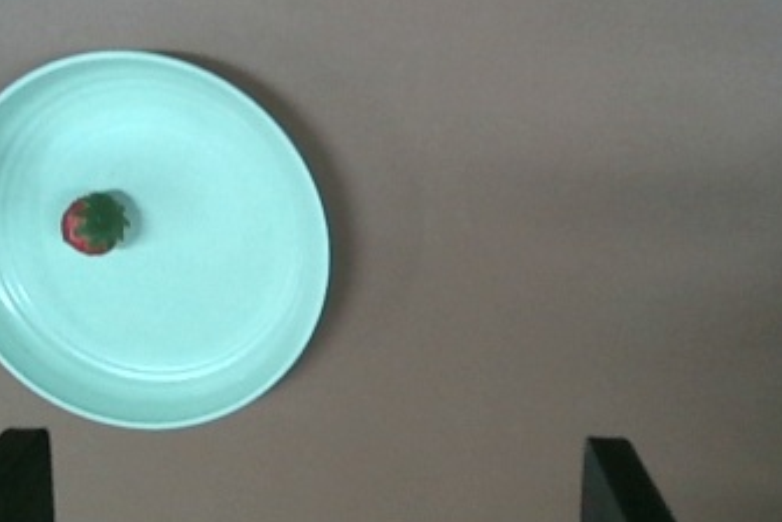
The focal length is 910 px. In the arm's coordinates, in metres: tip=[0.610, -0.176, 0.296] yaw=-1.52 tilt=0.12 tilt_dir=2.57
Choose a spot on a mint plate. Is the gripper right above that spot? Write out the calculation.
Mint plate: at (217, 322)
Spot straight below the gripper: (394, 160)
Gap right in the picture ≈ -0.096 m
Gap up in the picture ≈ -0.086 m
Picture right, in the arm's axes = (cos(yaw), sin(yaw)) = (cos(-1.52), sin(-1.52)) = (0.051, -0.999)
Picture up, in the arm's axes = (-sin(yaw), cos(yaw)) = (0.999, 0.051)
Move = gap right · picture right + gap up · picture up = -0.096 · (0.051, -0.999) + (-0.086) · (0.999, 0.051) = (-0.091, 0.092) m
Target = tip + move = (0.610, -0.176) + (-0.091, 0.092) = (0.519, -0.084) m
Length of the move = √((-0.091)² + 0.092²) = 0.129 m
Lined up (within 0.02 m)? 0.129 ≥ 0.02, so no
